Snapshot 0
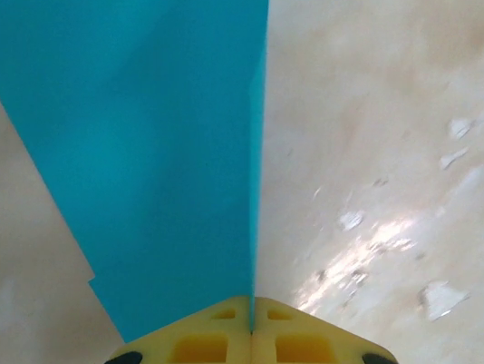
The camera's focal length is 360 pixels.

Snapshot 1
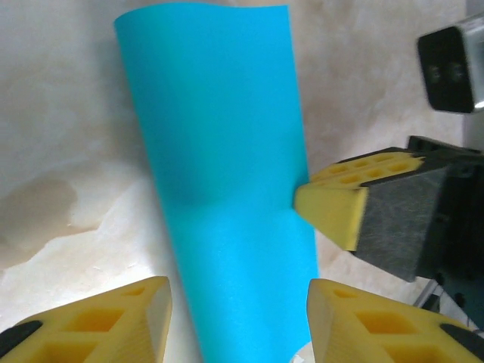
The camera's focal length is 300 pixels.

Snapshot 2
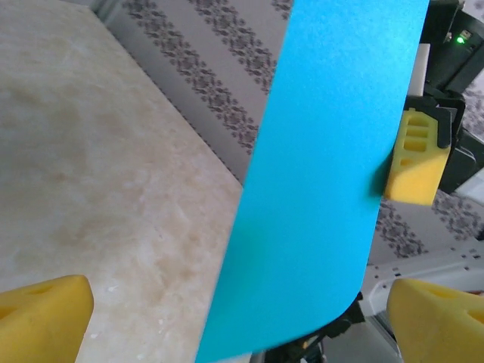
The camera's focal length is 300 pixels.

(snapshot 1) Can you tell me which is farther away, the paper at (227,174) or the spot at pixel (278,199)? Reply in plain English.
Of the paper at (227,174) and the spot at pixel (278,199), the more remote from the camera is the spot at pixel (278,199).
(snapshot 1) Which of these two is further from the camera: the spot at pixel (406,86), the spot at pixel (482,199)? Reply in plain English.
Seen from the camera, of the spot at pixel (406,86) and the spot at pixel (482,199) the further one is the spot at pixel (406,86).
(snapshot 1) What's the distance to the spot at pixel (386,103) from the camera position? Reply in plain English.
The estimated depth of the spot at pixel (386,103) from the camera is 294 mm.
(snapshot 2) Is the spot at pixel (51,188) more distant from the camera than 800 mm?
No.
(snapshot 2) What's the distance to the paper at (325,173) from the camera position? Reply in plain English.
The paper at (325,173) appears at a camera distance of 142 mm.
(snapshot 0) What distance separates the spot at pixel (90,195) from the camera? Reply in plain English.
Looking through the camera, the spot at pixel (90,195) is about 105 mm away.
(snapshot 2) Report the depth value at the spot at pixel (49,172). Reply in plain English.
The distance between the lens and the spot at pixel (49,172) is 362 mm.
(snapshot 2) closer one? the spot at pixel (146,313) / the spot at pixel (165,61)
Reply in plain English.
The nearer to the camera, of the spot at pixel (146,313) and the spot at pixel (165,61), is the spot at pixel (146,313).
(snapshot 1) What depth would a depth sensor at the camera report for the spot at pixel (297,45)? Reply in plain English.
From the lens, the spot at pixel (297,45) is about 199 mm away.
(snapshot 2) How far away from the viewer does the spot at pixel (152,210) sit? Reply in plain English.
The spot at pixel (152,210) sits 458 mm from the camera.
